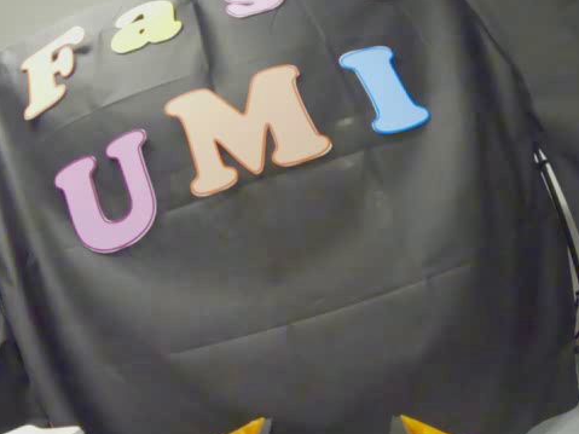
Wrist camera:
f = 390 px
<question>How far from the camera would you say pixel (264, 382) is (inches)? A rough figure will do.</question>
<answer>33 in, roughly.</answer>
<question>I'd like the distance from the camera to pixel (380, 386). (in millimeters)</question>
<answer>It's roughly 832 mm from the lens.</answer>
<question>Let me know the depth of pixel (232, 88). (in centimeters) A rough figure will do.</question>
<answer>Roughly 102 cm from the viewpoint.</answer>
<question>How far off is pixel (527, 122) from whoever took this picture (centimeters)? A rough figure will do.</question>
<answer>The camera is 102 cm from pixel (527, 122).</answer>
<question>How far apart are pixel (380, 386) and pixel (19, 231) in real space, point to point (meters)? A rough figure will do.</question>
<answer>It comes to 1.14 m.</answer>
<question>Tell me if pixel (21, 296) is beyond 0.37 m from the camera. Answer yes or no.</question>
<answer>yes</answer>
